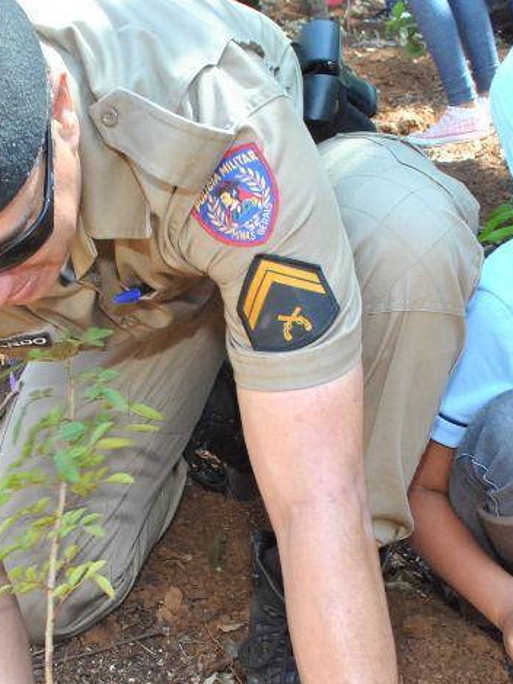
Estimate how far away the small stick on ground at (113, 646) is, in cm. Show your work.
Edges: (61, 661), (165, 629)
True span ≈ 21.2 cm
Apparent span = √((165 - 61)² + (661 - 629)²) = 109 px
Focal length ≈ 1230 px
Distance from the camera = focal length · true span / apparent span = 1230 · 21.2 / 109 = 239.2 cm
